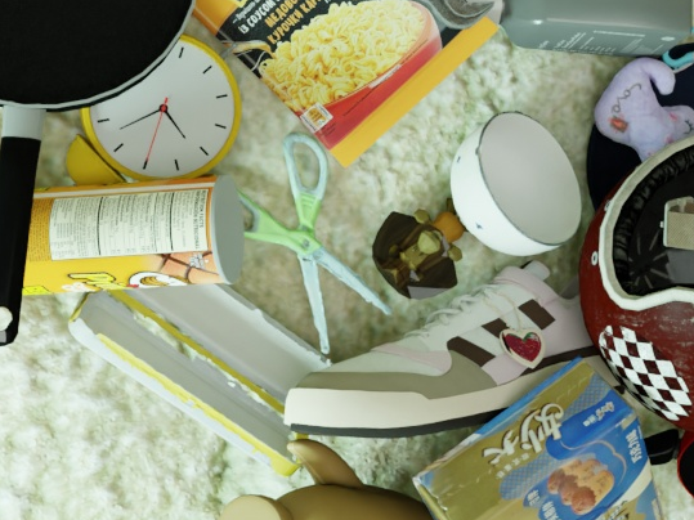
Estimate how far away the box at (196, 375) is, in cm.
87.9
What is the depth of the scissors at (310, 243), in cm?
90.8
